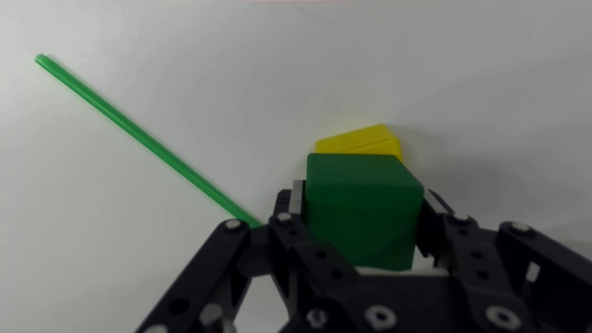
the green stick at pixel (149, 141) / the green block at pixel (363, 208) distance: 173 millimetres
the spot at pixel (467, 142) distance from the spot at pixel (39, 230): 358 millimetres
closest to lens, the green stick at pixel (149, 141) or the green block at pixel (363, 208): the green block
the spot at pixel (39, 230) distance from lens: 281 millimetres
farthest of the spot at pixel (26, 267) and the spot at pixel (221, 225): the spot at pixel (26, 267)
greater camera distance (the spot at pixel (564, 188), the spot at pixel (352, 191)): the spot at pixel (564, 188)
